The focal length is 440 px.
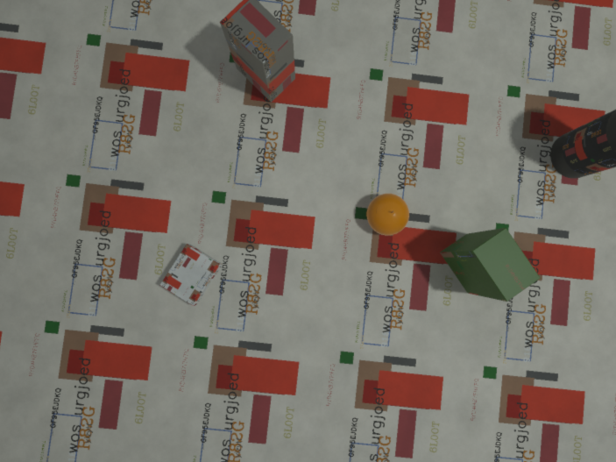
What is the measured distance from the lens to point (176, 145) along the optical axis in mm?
818

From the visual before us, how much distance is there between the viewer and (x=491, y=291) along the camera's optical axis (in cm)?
67.9

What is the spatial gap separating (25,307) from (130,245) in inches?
8.33

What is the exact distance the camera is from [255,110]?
823 millimetres

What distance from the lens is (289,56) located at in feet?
2.36

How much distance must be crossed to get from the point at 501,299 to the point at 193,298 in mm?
509

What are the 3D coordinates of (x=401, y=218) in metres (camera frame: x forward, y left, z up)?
(0.747, -0.161, 0.021)

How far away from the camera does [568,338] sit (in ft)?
2.62

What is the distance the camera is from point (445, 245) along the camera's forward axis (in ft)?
2.65

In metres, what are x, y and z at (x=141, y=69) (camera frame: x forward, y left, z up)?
(0.827, 0.309, 0.299)

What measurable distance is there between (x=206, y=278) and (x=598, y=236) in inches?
28.72

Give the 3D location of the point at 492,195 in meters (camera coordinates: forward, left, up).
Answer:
(0.815, -0.348, 0.068)

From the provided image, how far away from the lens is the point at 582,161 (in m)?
0.74

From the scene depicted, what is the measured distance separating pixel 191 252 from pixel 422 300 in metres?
0.43

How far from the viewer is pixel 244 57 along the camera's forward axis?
714 mm

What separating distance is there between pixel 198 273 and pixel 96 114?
35.2 centimetres

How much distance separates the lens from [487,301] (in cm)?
80.2

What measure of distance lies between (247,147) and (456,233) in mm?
420
